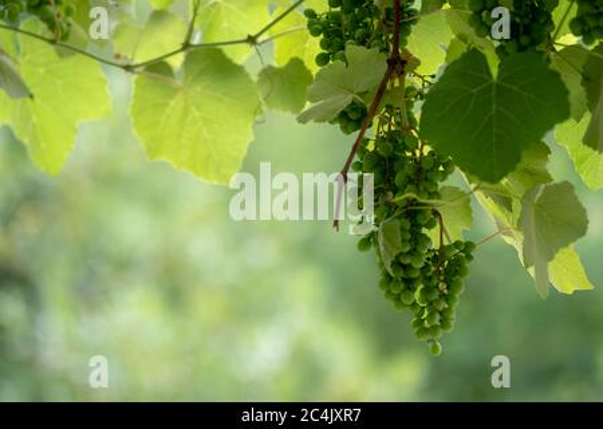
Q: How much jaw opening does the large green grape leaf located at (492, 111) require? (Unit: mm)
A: About 110 millimeters.
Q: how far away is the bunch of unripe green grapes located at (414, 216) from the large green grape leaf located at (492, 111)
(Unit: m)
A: About 0.127 meters.
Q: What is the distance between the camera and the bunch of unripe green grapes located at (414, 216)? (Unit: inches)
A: About 44.2 inches.
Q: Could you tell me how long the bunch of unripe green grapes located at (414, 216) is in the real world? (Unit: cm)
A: About 20.5 centimeters.
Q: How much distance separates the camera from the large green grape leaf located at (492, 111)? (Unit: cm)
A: About 103.7 centimeters.
